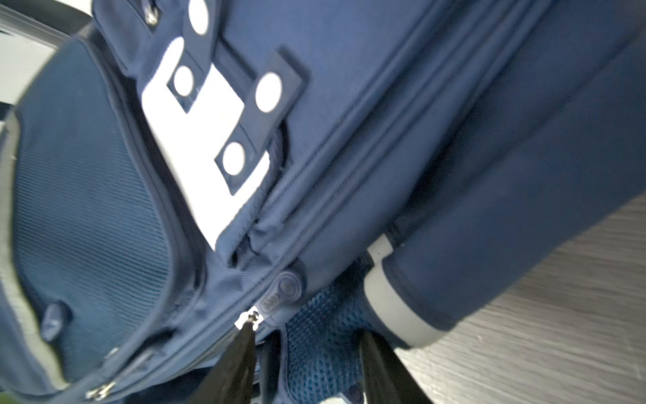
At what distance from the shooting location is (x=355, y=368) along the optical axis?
85 millimetres

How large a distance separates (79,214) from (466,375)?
0.237 metres

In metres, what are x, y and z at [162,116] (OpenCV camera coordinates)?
(-0.088, -0.047, 0.132)

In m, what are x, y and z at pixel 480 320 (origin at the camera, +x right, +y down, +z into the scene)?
(0.084, 0.055, 0.114)

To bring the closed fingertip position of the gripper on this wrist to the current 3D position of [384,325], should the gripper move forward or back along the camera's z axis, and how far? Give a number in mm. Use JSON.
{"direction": "back", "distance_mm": 20}

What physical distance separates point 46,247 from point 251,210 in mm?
150

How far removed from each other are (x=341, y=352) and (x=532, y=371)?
0.094 m

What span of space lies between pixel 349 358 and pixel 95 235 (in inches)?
6.04

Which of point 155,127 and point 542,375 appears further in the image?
point 155,127

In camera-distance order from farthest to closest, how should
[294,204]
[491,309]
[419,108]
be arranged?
[491,309], [294,204], [419,108]

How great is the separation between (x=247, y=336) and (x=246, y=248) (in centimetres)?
3.6

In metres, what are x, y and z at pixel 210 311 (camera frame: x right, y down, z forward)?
(-0.052, 0.050, 0.113)

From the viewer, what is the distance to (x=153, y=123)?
136 mm

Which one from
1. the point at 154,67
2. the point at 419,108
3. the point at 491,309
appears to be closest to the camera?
the point at 419,108

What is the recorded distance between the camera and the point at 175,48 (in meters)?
0.125

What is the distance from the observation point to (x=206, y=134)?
4.46 inches

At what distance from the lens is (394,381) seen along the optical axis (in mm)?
65

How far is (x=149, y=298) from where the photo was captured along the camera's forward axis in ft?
0.375

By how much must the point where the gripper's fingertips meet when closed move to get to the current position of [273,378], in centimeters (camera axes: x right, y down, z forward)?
(-1.8, 2.0, 0.2)

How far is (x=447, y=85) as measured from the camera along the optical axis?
63 mm

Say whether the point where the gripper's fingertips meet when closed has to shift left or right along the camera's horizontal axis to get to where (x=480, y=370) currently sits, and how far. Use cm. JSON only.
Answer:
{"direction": "right", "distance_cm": 8.3}

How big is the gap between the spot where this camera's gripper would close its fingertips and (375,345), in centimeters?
2.8

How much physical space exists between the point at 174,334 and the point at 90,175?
10.7 cm

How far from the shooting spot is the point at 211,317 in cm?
11.3

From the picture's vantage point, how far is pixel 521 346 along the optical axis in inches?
4.16

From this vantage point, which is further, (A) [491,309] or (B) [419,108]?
(A) [491,309]

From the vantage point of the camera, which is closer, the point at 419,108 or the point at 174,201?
the point at 419,108
